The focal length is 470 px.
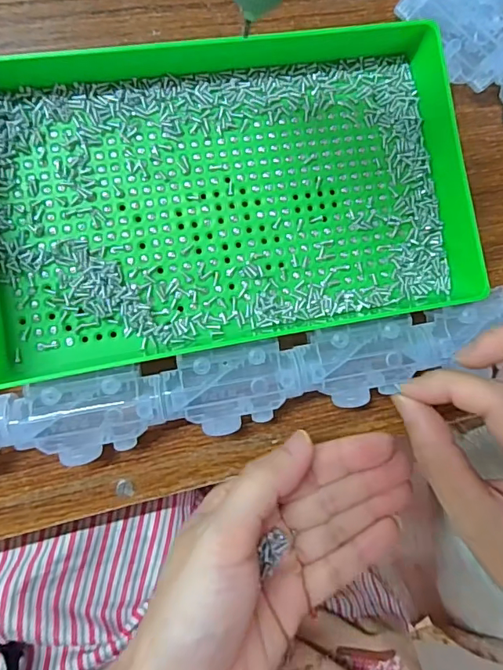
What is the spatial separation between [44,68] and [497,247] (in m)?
0.270

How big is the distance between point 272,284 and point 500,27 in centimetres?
19.3

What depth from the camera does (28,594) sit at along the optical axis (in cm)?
31.3

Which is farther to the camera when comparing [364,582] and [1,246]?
[364,582]

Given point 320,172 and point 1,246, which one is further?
point 320,172

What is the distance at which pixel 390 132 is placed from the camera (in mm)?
250

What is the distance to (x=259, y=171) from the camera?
243 millimetres

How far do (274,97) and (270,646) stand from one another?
0.265m

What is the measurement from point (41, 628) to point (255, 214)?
11.29 inches

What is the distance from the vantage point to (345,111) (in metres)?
0.246

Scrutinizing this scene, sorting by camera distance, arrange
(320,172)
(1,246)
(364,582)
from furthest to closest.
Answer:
(364,582) → (320,172) → (1,246)

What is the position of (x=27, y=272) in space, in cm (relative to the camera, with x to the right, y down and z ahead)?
(-11.1, -3.2, 23.0)

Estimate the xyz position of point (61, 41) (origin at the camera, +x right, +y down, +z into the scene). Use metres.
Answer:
(-0.104, -0.161, 0.235)

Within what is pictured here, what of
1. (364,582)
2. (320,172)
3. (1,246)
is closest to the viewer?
(1,246)

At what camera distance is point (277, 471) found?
22.2cm

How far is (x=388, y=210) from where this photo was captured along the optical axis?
0.254 metres

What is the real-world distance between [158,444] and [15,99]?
0.630ft

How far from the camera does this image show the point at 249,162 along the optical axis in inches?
9.51

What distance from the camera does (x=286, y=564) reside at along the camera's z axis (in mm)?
240

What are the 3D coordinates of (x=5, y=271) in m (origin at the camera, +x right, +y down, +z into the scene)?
(-0.121, -0.032, 0.227)

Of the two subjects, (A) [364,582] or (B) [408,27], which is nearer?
(B) [408,27]

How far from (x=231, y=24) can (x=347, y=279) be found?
0.527ft

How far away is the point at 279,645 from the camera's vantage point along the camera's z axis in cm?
23.1
